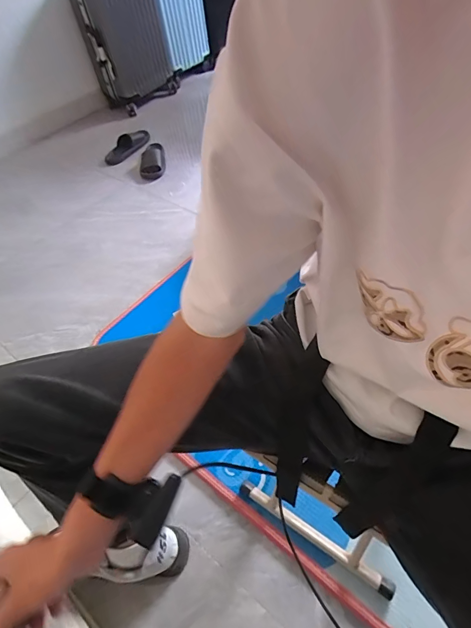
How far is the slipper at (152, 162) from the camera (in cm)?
159.0
